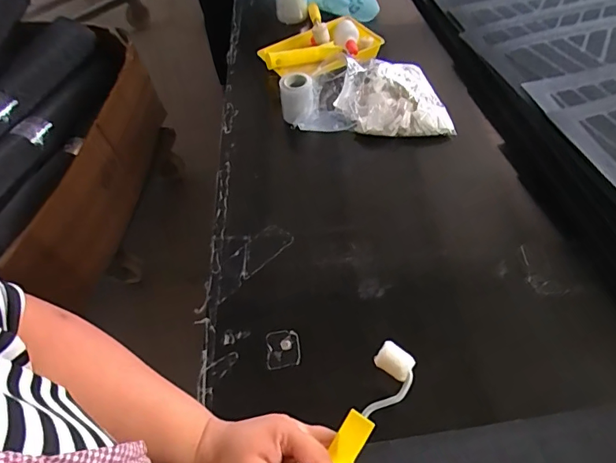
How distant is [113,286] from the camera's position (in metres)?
1.513

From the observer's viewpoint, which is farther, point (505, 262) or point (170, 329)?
point (170, 329)

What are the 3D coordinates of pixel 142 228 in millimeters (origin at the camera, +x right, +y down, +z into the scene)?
(-630, -10, 1700)

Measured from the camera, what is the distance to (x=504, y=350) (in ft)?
1.643

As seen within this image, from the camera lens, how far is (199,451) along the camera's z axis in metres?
0.371

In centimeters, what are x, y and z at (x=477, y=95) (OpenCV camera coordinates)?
(28.3, -22.8, 74.8)

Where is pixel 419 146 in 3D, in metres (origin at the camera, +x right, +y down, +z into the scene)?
(0.169, -0.129, 0.681)

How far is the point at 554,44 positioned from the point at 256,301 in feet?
2.086

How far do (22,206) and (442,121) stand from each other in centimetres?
102.0

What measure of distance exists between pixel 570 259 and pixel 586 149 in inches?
5.69

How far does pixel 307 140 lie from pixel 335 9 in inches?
14.19

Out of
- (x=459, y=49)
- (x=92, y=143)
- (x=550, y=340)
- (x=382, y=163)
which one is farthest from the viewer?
(x=92, y=143)

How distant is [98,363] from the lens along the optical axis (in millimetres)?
375

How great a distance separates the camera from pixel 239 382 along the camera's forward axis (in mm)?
483

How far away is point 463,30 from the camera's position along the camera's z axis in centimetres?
81.0

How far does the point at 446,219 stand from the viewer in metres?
0.587

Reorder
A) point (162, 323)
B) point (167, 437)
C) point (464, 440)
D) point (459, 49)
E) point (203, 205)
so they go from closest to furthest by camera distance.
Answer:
point (167, 437)
point (464, 440)
point (459, 49)
point (162, 323)
point (203, 205)

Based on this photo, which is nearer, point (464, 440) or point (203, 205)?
point (464, 440)

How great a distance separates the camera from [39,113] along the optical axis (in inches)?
47.69

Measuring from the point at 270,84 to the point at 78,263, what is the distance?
0.735 m

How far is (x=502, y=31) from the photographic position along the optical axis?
778 mm

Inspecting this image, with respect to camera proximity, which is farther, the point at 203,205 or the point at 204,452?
the point at 203,205

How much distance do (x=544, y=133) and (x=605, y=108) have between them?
9.0cm
